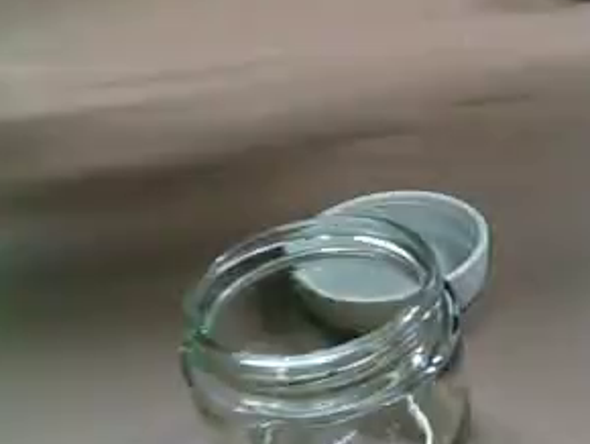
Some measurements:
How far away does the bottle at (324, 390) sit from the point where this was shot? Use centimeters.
About 21.5 centimeters
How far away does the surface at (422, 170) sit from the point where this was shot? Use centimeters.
About 42.7 centimeters
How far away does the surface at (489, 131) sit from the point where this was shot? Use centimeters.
About 45.2 centimeters
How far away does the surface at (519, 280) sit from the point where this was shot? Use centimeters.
About 32.2 centimeters
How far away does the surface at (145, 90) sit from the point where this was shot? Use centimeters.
About 64.1 centimeters
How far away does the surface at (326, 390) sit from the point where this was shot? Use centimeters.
About 21.5 centimeters
